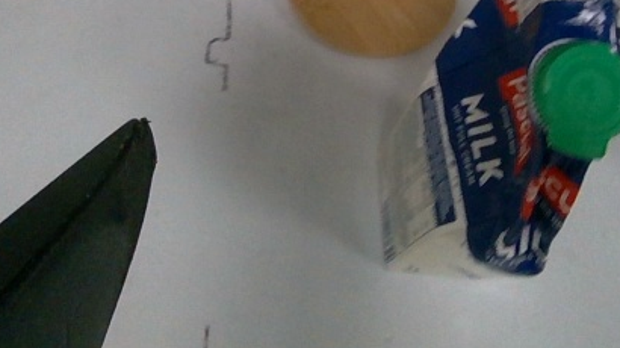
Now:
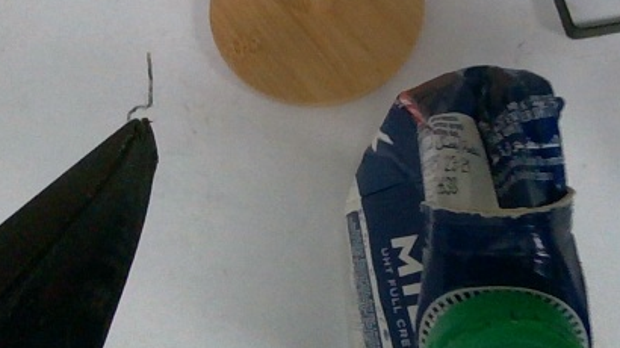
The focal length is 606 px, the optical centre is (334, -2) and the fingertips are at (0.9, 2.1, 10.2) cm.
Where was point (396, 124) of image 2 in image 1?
[482, 11]
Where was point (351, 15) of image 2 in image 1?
out of view
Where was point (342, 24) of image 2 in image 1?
out of view
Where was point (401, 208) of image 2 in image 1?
[474, 78]
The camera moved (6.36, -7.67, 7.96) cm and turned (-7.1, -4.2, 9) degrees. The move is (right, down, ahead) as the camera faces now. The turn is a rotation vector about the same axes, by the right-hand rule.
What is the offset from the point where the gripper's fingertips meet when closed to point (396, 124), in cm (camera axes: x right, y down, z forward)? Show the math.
Same point in image 1: (482, 11)
Lens distortion: small
Corrected for the turn = (482, 11) rotated by (7.1, 4.2, -9) degrees = (525, -92)
Disparity in y = -92 - 124 = -216 px
Pixels from centre = -92 - (-2) = -90 px
Depth = (focal length × move down - pixels from centre × move ahead) / disparity = (606 × (-7.67) - (-90) × 7.96) / (-216) = (-4648.02 - (-716.4)) / (-216) = -3931.62 / (-216) = 18.2 cm
Right of the camera = (x - centre x) × depth / focal length = (396 - 334) × 18.2 / 606 = 1.9 cm
Down from the camera = (y - centre y) × depth / focal length = (124 - (-2)) × 18.2 / 606 = 3.8 cm
From the fingertips = (right, down, depth) - fingertips = (1.9, 3.8, 18.2) - (0.9, 2.1, 10.2) = (1.0, 1.7, 8.0) cm
Between the fingers? no
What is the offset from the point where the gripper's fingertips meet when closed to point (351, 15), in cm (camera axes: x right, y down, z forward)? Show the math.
Same point in image 1: out of view, so can't triangulate
Depth by eye ≈ 34.7 cm
Right of the camera = (x - centre x) × depth / focal length = (351 - 334) × 34.7 / 606 = 1.0 cm
Down from the camera = (y - centre y) × depth / focal length = (15 - (-2)) × 34.7 / 606 = 1.0 cm
From the fingertips = (right, down, depth) - fingertips = (1.0, 1.0, 34.7) - (0.9, 2.1, 10.2) = (0.1, -1.1, 24.5) cm
Between the fingers? no
